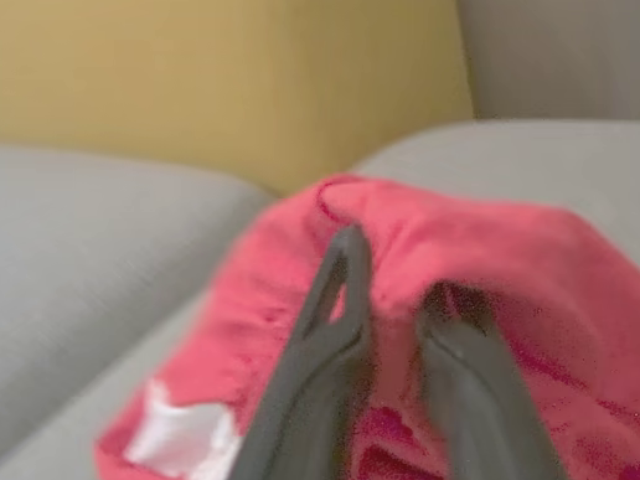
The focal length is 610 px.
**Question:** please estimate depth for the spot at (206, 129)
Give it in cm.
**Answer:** 69.9 centimeters

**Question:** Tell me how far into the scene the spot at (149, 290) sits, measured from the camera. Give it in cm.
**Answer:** 52.7 centimeters

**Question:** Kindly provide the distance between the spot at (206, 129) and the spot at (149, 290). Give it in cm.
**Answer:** 24.0 centimeters

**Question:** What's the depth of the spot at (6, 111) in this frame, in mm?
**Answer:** 1039 millimeters

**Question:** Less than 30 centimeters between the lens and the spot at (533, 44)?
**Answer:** No

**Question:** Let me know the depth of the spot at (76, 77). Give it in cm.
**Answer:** 82.6 centimeters

